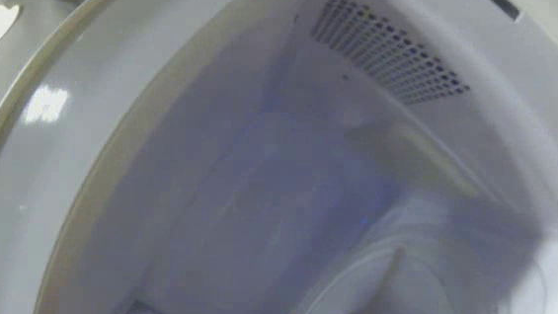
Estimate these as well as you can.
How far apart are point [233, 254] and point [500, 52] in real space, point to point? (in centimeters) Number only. 30.5
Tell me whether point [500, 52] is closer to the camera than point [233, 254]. yes
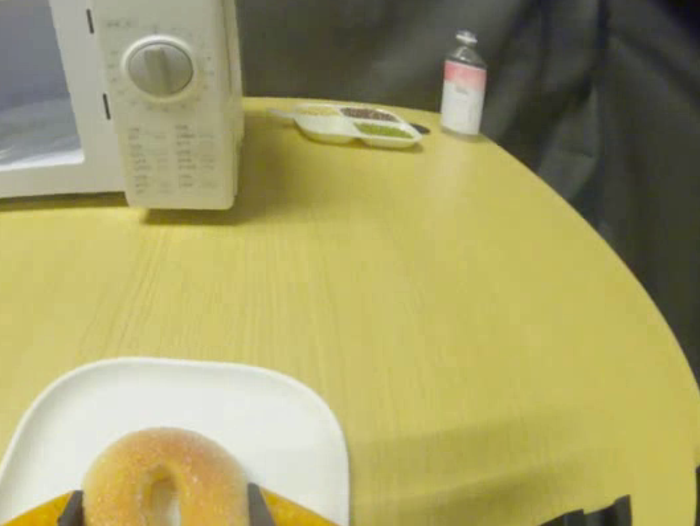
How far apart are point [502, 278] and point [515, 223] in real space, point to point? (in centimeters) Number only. 11.8
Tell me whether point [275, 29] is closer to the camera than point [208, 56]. no
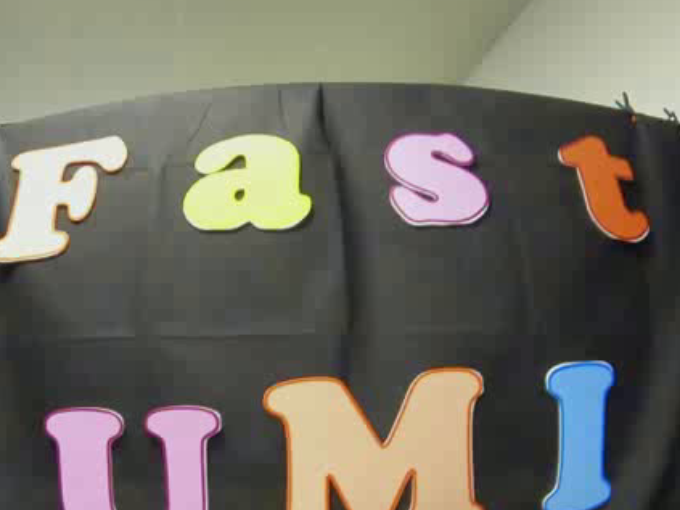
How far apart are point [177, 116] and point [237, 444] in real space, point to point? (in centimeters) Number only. 75.6
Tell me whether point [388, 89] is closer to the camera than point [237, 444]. no
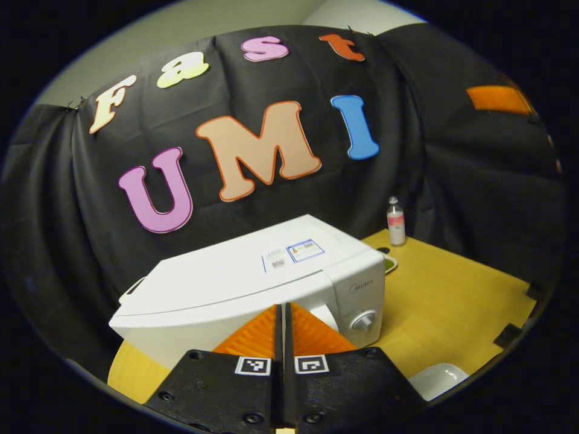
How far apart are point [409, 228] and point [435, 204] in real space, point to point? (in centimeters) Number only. 20.2
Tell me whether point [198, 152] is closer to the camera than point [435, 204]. yes
